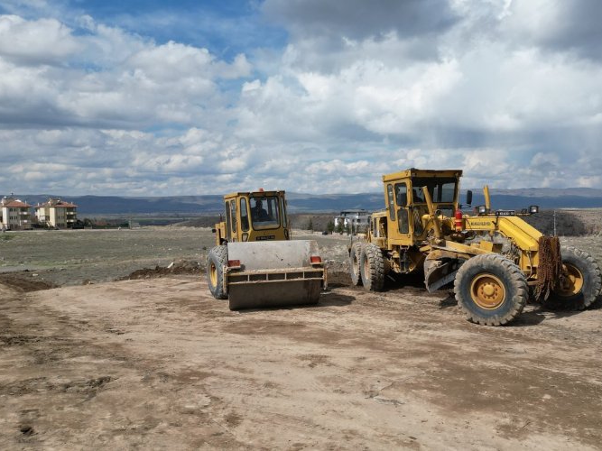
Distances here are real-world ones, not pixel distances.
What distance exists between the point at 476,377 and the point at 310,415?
2321 millimetres

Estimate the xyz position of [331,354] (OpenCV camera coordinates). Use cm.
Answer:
(43, 183, 787)

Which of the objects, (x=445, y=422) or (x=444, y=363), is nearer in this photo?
(x=445, y=422)

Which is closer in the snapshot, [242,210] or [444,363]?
[444,363]

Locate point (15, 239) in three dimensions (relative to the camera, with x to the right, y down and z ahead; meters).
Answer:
(-28.19, 1.39, 55.22)

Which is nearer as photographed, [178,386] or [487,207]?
[178,386]

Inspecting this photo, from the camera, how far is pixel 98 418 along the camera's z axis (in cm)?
543

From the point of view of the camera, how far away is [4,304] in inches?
525

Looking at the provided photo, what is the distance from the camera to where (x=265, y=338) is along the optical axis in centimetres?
898

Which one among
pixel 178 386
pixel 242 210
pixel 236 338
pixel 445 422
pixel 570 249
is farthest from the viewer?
pixel 242 210

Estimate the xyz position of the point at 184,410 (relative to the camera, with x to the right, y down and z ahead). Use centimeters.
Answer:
(-118, 188, 566)

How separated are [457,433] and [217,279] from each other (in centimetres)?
870

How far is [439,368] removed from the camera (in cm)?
713

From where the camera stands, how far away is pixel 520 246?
400 inches

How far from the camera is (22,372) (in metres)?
6.90

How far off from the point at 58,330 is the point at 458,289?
23.4ft

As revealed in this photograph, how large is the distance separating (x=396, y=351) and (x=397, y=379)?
4.46ft

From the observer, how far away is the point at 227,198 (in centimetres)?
1408

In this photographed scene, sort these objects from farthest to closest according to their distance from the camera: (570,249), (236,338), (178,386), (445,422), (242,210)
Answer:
(242,210) > (570,249) > (236,338) > (178,386) > (445,422)

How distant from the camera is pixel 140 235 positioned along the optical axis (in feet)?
202

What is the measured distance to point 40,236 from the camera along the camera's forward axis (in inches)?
2403

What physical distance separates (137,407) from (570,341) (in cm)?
645

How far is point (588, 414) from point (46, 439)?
515 centimetres
